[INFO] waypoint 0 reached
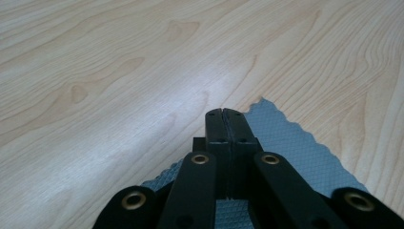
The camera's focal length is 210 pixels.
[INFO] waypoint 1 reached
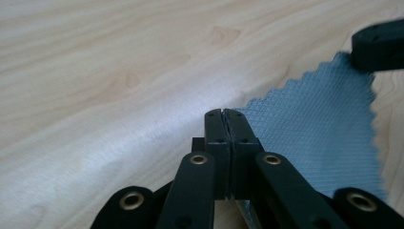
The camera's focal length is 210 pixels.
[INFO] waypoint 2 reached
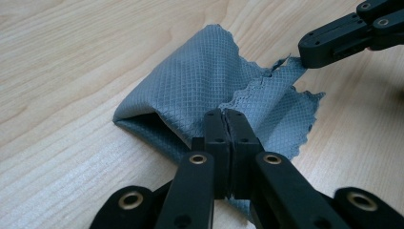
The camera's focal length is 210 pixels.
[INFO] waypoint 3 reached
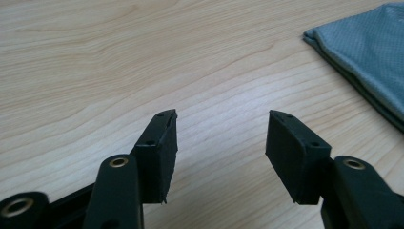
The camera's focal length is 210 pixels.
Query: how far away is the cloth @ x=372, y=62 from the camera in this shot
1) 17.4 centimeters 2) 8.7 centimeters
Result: 1
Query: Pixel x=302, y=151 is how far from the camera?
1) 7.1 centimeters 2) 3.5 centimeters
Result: 1
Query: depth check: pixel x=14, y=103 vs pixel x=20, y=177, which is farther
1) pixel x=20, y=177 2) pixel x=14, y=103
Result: 2
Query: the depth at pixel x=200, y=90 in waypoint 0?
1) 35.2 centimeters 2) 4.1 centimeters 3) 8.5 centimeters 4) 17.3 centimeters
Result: 4
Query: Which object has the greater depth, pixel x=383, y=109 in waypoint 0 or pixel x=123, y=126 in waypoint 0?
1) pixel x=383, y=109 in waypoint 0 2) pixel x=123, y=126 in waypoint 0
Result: 1
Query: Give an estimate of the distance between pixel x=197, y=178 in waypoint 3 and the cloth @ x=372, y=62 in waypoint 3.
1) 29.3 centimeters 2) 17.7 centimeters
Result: 2
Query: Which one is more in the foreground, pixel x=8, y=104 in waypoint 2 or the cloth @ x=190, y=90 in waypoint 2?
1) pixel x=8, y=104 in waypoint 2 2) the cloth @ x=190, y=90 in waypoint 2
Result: 2
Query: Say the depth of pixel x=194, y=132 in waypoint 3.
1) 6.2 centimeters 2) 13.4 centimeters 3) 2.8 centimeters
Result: 2
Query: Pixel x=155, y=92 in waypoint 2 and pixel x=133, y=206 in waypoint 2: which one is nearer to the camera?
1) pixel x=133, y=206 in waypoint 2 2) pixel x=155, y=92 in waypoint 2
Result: 1
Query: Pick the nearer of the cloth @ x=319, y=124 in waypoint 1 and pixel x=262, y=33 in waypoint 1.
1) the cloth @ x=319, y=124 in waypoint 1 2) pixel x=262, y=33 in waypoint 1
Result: 1
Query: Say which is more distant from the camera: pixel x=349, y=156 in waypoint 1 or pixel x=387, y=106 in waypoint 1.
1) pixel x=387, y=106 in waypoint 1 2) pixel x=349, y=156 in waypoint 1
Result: 1
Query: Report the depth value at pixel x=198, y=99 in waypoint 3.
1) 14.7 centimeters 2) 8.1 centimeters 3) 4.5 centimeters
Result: 1
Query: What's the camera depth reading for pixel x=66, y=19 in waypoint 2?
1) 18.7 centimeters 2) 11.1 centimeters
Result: 1
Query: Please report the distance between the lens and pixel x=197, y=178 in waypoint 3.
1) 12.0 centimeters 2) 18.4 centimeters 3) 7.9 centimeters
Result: 1
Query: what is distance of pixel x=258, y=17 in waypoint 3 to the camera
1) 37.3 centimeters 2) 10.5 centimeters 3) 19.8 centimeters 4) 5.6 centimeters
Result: 3
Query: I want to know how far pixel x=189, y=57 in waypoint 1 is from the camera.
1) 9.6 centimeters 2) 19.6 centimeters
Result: 2
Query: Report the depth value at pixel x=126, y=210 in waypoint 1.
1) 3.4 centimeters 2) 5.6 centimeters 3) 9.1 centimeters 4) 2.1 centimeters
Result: 2
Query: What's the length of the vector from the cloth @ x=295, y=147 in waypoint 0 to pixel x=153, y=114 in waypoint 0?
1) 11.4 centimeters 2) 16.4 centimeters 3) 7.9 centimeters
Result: 1
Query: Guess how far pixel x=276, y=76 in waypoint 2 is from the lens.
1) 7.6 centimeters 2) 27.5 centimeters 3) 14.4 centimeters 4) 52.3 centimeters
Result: 3
